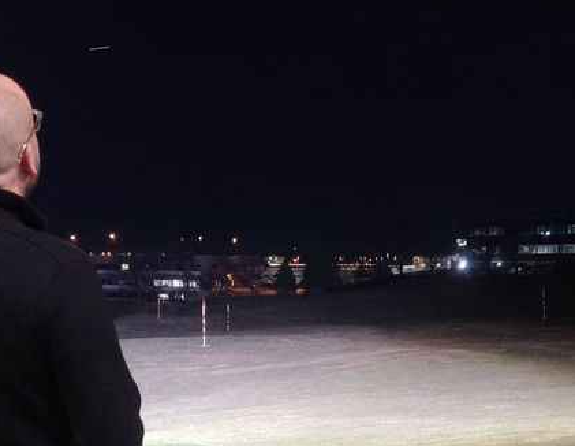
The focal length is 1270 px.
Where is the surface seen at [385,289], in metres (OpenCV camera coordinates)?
(5.73, 3.86, 73.48)

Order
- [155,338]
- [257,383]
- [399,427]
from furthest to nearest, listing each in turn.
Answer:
1. [155,338]
2. [257,383]
3. [399,427]

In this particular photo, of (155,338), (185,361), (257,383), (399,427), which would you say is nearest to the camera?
(399,427)

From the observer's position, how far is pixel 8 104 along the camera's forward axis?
3004mm

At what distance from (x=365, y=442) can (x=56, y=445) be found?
1769cm

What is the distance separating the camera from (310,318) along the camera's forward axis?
5605 centimetres

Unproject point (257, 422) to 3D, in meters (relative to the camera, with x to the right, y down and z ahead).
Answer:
(-0.55, 3.65, 23.14)

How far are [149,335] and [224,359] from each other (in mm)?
10646

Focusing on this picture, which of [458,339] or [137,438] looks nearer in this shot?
[137,438]

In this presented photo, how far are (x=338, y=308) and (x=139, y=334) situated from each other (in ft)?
55.3

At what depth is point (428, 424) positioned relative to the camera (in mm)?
22300

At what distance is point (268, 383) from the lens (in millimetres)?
29394

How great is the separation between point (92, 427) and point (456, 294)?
67.2 metres

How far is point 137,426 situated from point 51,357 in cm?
24

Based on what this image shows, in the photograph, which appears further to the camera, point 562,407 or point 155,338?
point 155,338

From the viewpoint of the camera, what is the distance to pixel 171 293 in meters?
75.6

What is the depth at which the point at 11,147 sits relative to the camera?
3.00 meters

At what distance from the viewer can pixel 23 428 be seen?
2797 millimetres

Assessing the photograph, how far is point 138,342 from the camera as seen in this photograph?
1625 inches

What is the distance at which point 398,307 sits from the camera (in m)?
62.5

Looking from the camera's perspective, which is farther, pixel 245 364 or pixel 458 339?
pixel 458 339

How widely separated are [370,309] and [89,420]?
58.5 m

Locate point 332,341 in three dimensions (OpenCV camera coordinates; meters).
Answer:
(1.47, 3.85, 41.10)
